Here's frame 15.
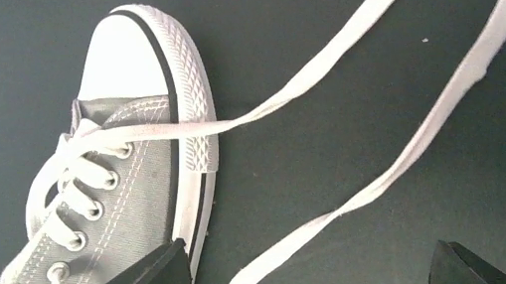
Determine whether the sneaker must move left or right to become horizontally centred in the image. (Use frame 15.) Right
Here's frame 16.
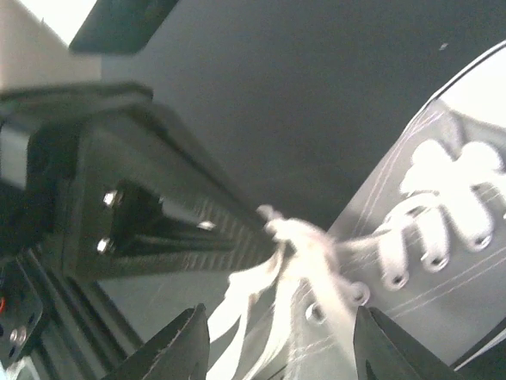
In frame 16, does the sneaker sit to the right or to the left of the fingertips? Right
